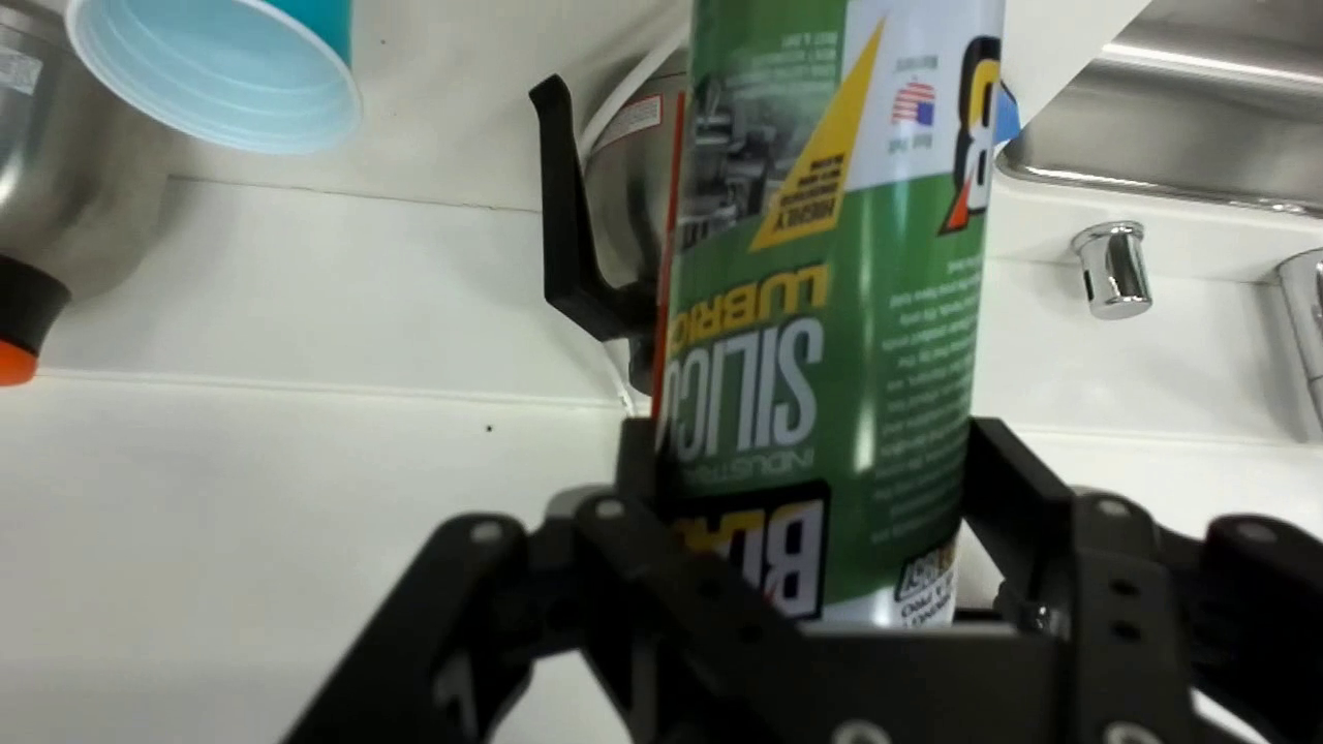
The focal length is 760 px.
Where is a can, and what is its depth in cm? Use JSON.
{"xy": [814, 363], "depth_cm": 12.9}
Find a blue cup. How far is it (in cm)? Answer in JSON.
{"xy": [227, 65], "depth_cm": 31.3}
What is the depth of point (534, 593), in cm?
11.4
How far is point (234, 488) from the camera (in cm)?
49.2
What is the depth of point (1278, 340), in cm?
70.3
